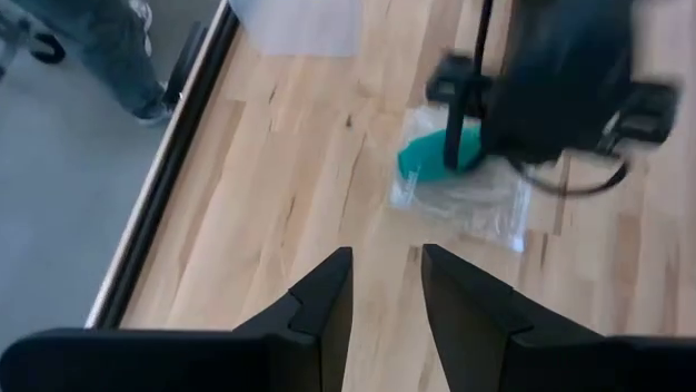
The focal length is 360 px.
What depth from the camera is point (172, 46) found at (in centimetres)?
149.4

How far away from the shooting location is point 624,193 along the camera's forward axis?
17.33 inches

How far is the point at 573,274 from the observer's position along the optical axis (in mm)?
420

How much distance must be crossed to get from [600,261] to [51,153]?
1766 mm

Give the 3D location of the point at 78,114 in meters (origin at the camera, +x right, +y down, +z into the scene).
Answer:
(-1.078, -0.327, 1.432)

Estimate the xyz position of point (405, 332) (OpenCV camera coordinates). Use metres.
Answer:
(0.066, 0.158, 0.416)

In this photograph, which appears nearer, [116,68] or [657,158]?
[657,158]

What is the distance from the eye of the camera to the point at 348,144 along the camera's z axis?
47.9 cm

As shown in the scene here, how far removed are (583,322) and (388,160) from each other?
29.5cm

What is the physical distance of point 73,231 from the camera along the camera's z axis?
130.8cm

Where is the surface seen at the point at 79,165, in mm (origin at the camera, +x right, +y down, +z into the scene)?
(-1030, -117, 1374)

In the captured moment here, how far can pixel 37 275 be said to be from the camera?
127.2 centimetres

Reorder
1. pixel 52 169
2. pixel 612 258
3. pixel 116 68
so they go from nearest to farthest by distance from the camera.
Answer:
pixel 612 258 < pixel 116 68 < pixel 52 169

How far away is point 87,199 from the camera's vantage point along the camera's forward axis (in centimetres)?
133.6

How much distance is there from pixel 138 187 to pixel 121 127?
0.880 ft

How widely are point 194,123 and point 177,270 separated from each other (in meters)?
0.20

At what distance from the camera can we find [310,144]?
0.48 meters

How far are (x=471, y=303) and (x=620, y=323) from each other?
0.46 meters

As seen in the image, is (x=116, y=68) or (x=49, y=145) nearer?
(x=116, y=68)

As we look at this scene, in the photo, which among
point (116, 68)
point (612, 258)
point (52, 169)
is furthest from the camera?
point (52, 169)

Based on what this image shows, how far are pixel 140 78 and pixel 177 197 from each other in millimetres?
893

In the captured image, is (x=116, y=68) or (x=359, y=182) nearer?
(x=359, y=182)

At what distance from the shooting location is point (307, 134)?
48.7cm
